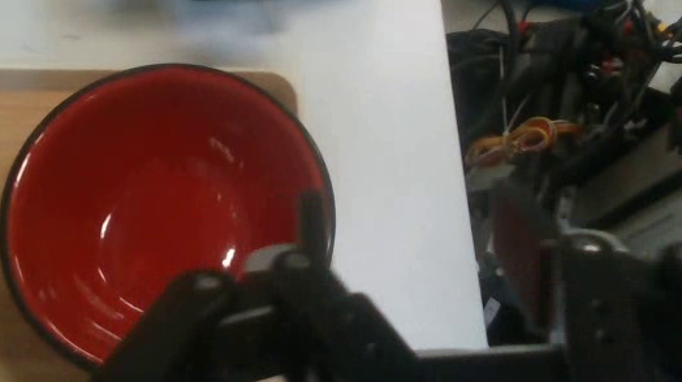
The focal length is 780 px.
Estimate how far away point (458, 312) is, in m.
0.430
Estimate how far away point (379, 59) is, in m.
0.496
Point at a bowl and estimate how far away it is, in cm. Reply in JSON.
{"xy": [169, 170], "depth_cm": 42.5}
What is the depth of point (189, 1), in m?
0.499
